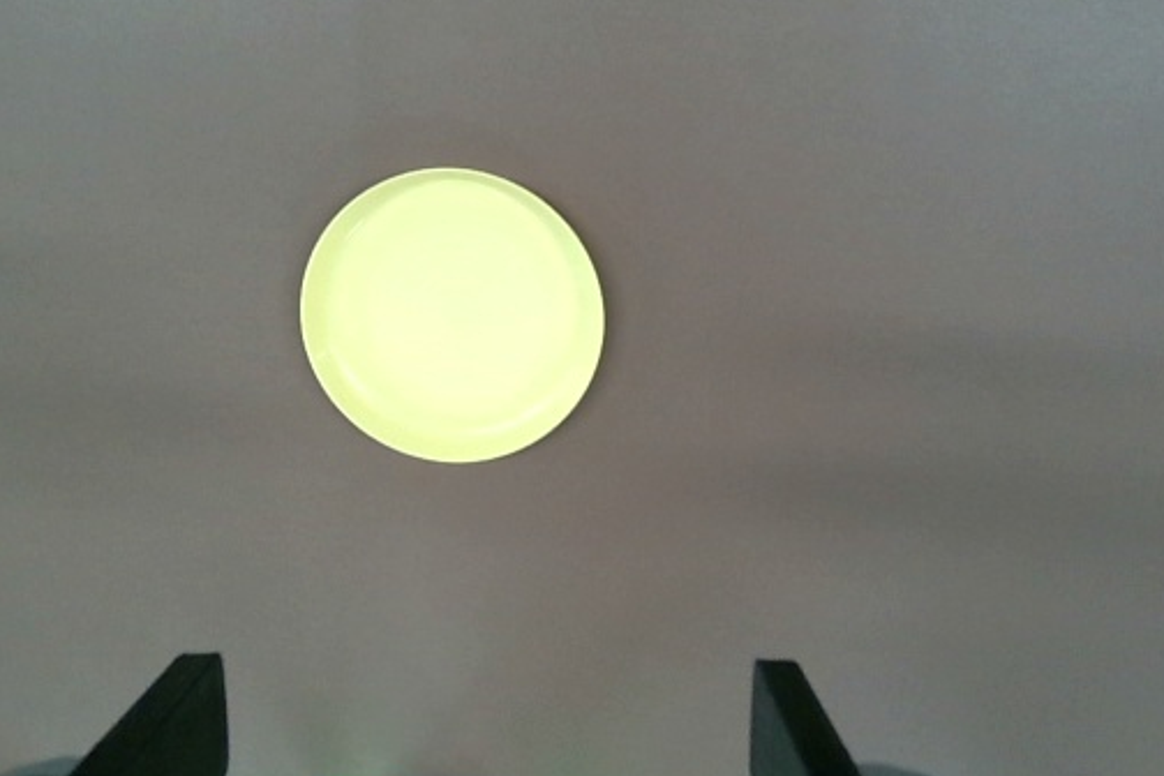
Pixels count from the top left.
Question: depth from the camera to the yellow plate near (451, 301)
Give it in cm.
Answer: 55.6

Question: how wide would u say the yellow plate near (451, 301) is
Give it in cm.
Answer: 18.6

